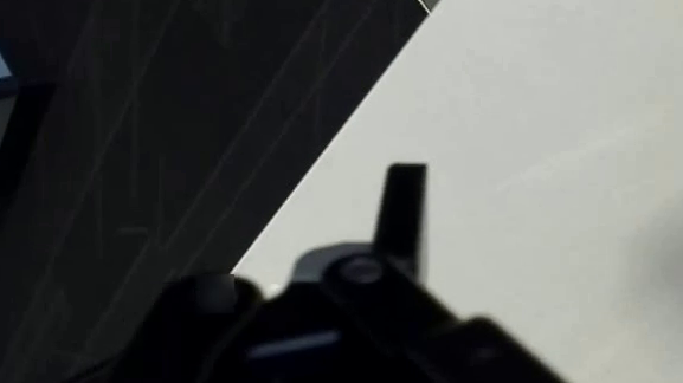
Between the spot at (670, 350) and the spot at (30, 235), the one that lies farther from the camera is the spot at (30, 235).
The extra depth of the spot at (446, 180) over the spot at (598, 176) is 3.6 cm.
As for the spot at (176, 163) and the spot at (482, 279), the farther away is the spot at (176, 163).
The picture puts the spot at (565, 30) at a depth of 19.1 cm.
